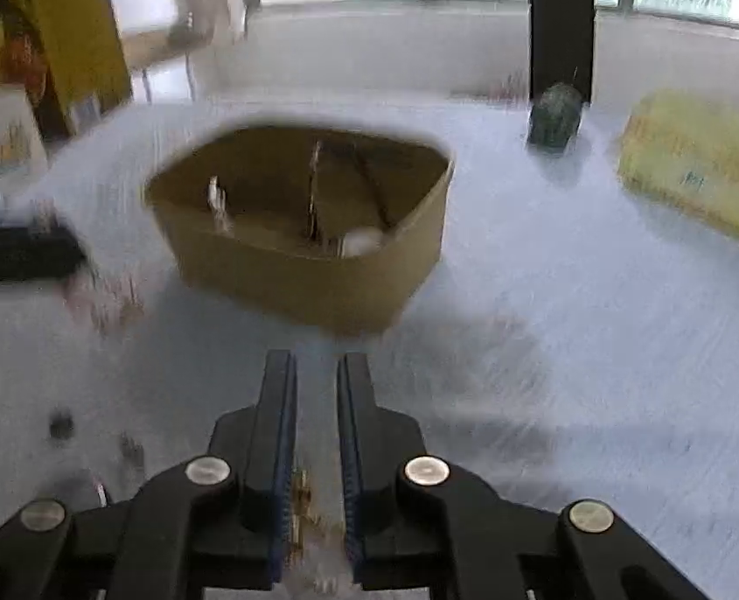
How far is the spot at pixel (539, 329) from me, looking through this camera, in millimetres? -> That's 250 mm.
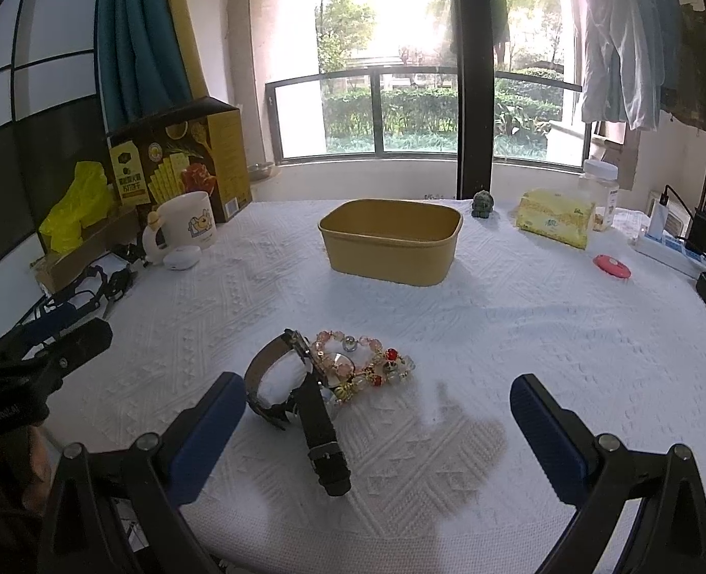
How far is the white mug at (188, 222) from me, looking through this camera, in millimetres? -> That's 444 mm.
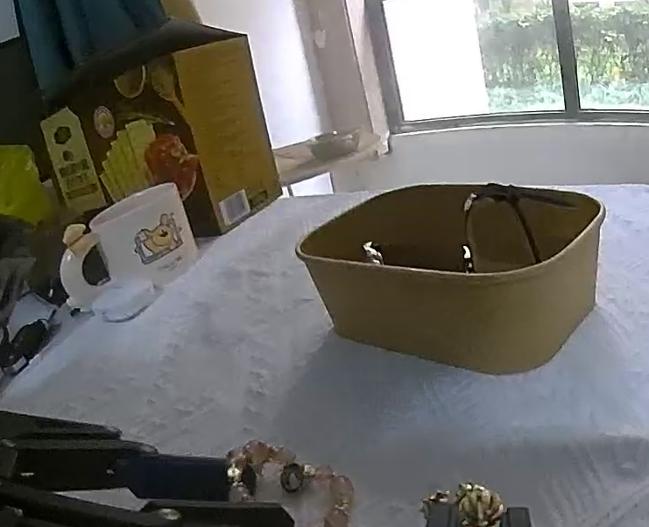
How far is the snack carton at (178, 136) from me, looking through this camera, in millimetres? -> That's 568 mm.
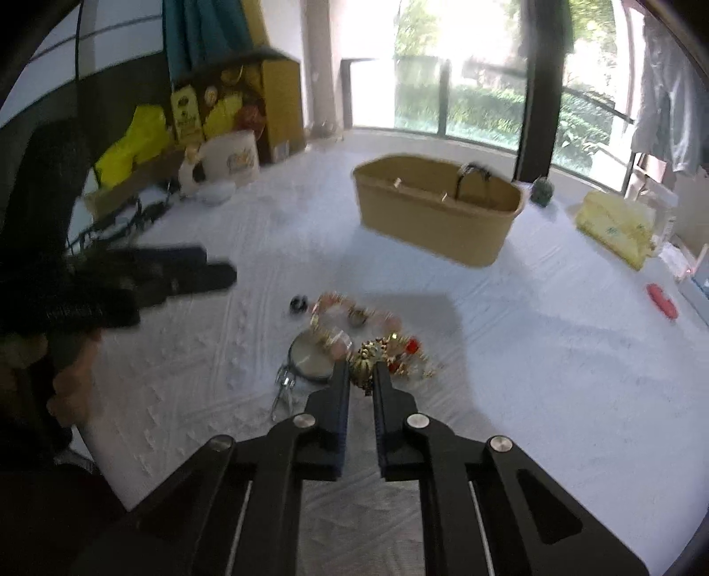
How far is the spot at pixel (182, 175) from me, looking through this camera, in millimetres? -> That's 324 mm.
